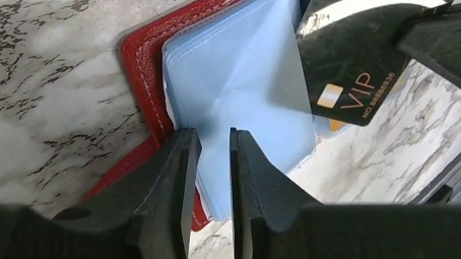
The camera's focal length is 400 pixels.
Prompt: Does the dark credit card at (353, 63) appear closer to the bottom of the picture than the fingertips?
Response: No.

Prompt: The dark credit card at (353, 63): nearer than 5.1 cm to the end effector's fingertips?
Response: No.

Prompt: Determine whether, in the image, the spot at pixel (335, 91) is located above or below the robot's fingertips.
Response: Above.

